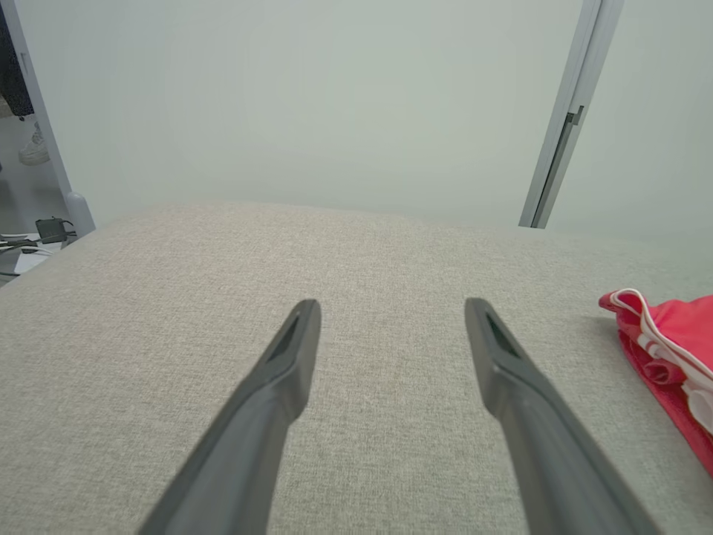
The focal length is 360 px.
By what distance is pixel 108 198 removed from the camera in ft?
2.850

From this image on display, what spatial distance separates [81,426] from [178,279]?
0.144m

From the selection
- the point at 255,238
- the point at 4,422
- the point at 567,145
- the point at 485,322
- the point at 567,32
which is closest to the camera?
the point at 485,322

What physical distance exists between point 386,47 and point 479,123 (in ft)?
0.712

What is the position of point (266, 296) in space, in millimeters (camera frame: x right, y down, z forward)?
(-73, 24, 304)

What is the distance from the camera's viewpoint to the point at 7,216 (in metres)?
1.468

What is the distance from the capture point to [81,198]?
0.878 meters

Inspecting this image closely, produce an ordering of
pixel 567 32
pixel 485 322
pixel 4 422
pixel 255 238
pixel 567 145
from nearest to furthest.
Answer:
1. pixel 485 322
2. pixel 4 422
3. pixel 255 238
4. pixel 567 32
5. pixel 567 145

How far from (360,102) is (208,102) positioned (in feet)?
0.962

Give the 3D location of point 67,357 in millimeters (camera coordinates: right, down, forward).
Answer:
(-190, 59, 251)

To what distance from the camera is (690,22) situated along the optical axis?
0.552m

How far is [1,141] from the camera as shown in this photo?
1537mm

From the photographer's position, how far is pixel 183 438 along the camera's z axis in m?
0.199

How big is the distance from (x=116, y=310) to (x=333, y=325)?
166 mm

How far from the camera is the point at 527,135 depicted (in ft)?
2.234

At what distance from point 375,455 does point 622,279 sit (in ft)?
1.049

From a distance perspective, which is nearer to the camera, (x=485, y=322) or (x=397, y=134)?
(x=485, y=322)

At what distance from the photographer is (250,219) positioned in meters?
0.461

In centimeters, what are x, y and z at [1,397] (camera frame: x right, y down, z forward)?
(-21.1, 7.7, 22.4)

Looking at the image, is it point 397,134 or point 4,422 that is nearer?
point 4,422

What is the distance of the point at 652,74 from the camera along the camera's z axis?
60.2 cm

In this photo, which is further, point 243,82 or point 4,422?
point 243,82

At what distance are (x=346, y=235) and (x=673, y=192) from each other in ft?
2.470
